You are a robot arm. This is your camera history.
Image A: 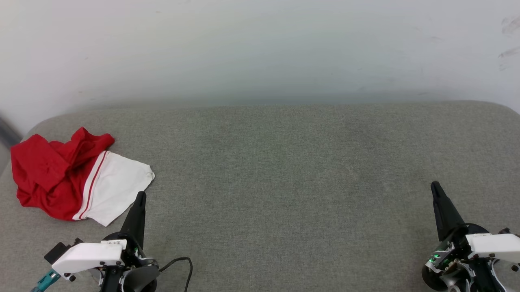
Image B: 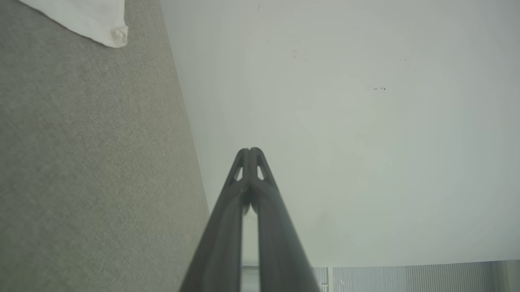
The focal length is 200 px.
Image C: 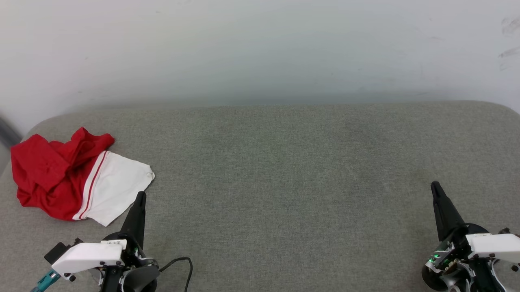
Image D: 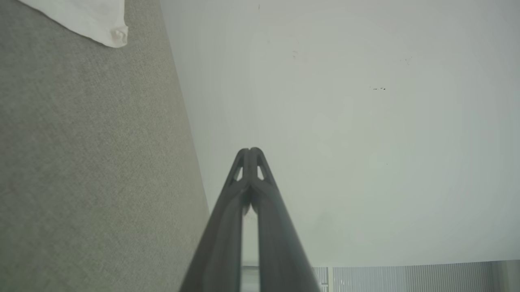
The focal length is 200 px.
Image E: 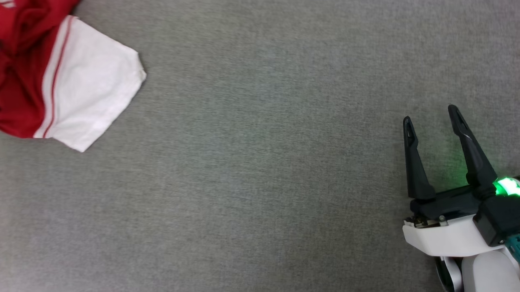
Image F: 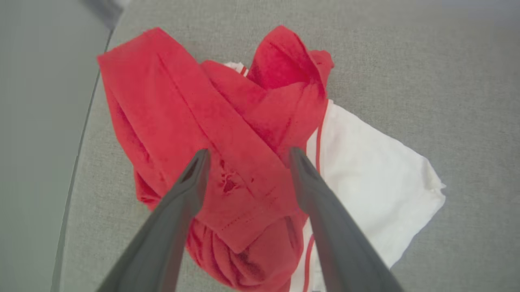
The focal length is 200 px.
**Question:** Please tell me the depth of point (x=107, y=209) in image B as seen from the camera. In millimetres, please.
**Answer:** around 175 millimeters

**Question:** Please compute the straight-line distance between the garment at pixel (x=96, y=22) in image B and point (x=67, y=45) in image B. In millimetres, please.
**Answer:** around 41 millimeters

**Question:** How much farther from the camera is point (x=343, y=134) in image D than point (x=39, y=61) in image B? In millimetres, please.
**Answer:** 540 millimeters

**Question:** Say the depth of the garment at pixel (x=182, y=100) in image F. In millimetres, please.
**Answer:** around 132 millimeters

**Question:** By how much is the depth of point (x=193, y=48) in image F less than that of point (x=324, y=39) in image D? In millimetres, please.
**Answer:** 292 millimeters

